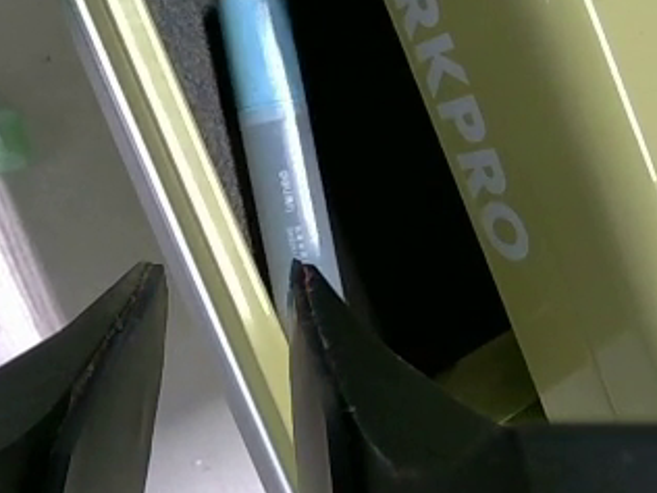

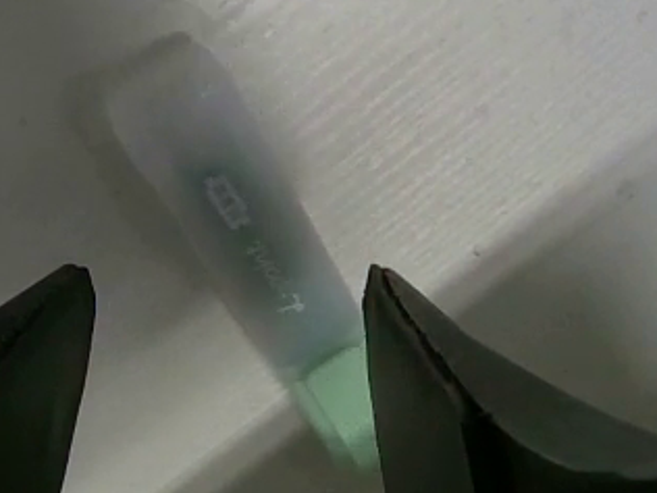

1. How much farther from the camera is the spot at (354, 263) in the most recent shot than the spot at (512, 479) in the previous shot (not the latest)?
0.15 meters.
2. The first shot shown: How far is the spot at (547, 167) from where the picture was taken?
Approximately 0.21 meters.
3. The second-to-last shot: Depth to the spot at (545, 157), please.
Approximately 0.21 meters.
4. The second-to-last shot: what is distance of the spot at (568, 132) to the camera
Approximately 0.20 meters.
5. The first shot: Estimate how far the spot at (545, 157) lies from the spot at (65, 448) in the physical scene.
Approximately 0.16 meters.
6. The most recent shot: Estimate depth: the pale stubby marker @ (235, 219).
Approximately 0.16 meters.
